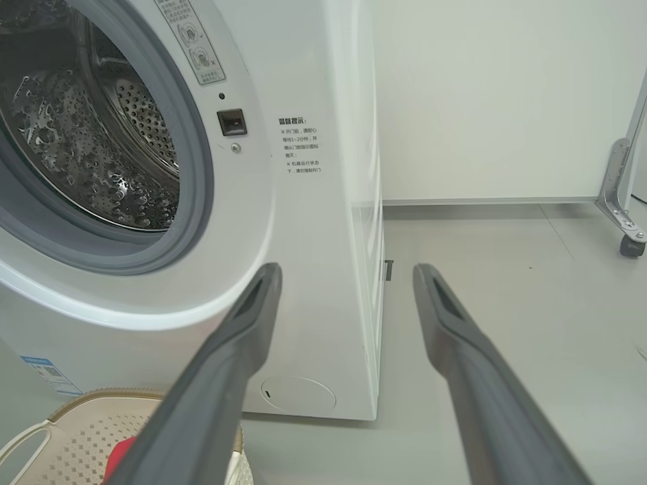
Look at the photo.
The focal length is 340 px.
**What is the depth separation between the point at (130, 365) and the point at (504, 129), the farther of the two?
a: 0.375 m
b: 0.263 m
c: 0.184 m**
b

**Compute the norm of the vector from the point at (528, 264) to the point at (495, 197).
a: 0.387 m
b: 0.097 m
c: 0.194 m**
c

**What is the distance between the camera and the point at (440, 198)?
a: 0.858 m
b: 0.485 m**
a

**In terms of depth, which comes first from the camera: the point at (29, 374) or the point at (495, 197)?
a: the point at (29, 374)
b: the point at (495, 197)**
a

